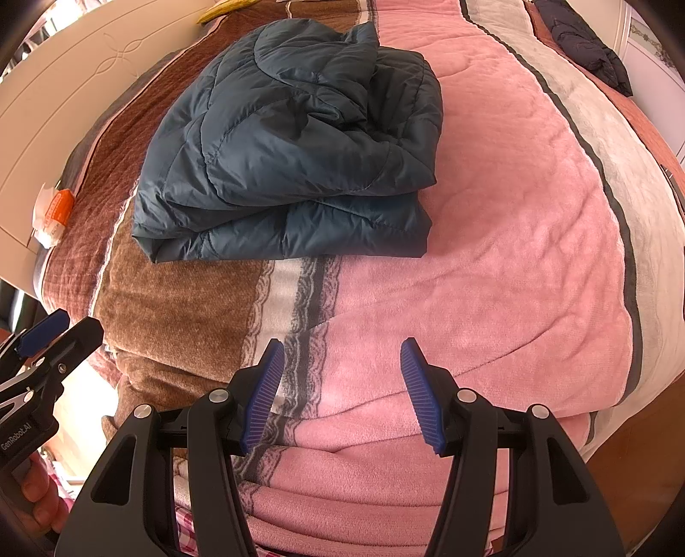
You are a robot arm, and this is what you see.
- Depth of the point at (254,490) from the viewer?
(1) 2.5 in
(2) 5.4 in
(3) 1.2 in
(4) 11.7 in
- 2
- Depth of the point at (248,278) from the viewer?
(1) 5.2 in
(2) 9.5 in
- 2
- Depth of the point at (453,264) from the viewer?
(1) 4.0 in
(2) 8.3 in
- 2
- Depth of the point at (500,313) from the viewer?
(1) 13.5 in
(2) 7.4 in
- 2
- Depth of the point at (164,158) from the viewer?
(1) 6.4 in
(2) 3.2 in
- 1
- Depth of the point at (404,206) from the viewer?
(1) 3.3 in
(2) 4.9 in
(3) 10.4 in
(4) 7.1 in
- 4
